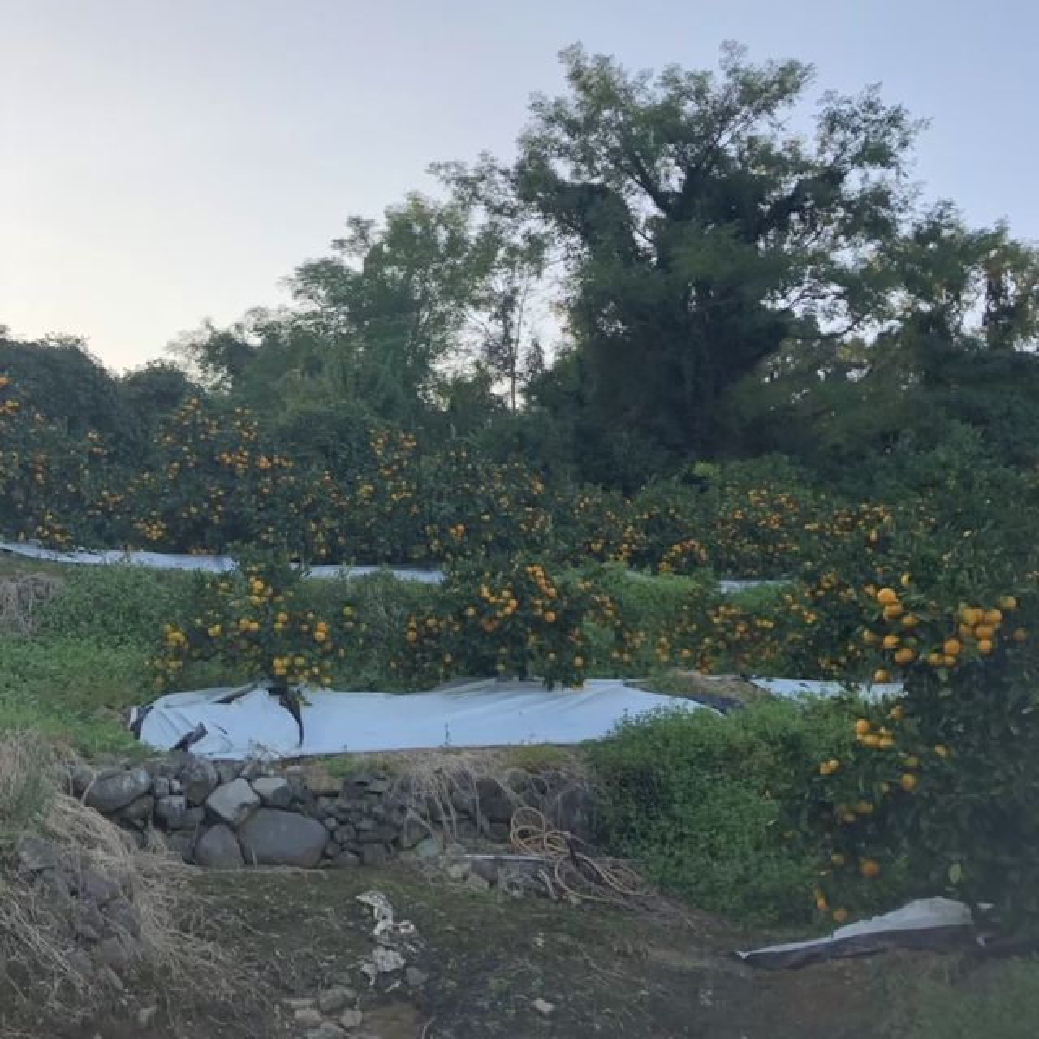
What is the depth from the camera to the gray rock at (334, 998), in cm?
468.8
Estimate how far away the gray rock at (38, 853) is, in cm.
454.7
